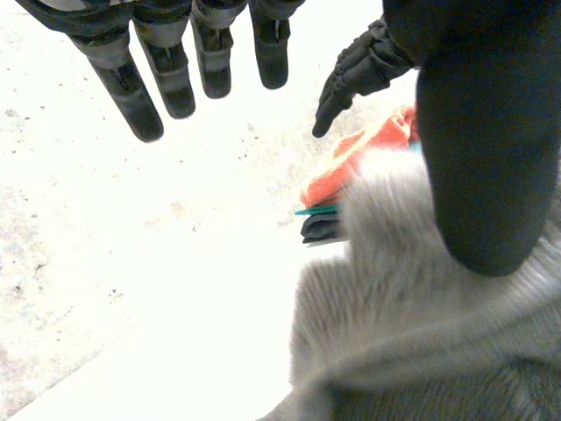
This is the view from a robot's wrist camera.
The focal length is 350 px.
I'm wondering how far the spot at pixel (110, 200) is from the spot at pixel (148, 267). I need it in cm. 14.0 cm
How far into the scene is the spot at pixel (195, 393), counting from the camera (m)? 0.311 m
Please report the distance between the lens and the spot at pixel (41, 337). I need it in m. 0.500 m
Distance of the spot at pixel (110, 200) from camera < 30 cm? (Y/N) N
